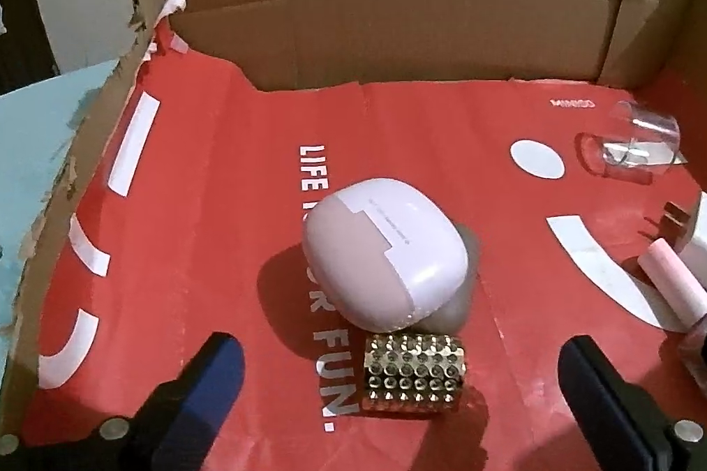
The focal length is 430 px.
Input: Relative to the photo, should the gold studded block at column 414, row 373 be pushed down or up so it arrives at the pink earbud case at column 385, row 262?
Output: up
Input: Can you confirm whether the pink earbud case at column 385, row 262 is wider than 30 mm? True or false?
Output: True.
